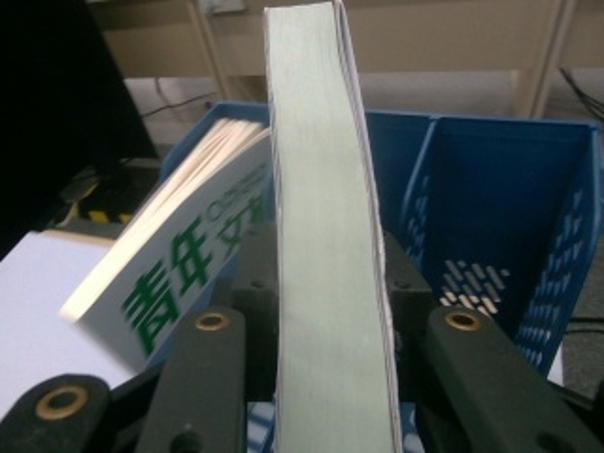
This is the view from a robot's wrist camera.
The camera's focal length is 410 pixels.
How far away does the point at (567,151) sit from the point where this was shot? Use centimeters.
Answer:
roughly 24.3 centimeters
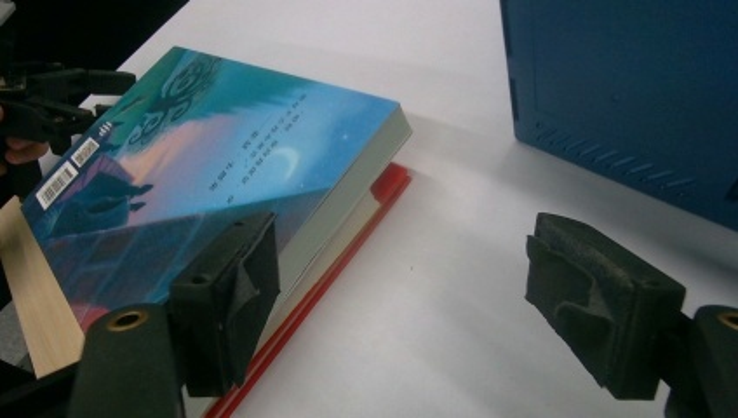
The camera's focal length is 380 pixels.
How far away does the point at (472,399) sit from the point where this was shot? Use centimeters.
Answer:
roughly 14.2 centimeters
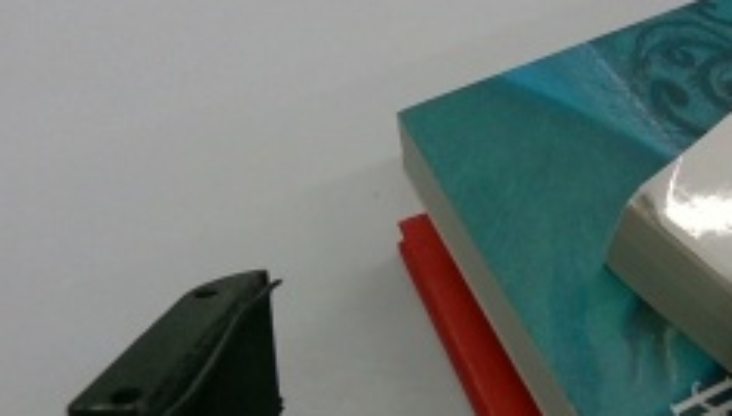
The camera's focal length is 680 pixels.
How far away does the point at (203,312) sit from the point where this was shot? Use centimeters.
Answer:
roughly 8.8 centimeters
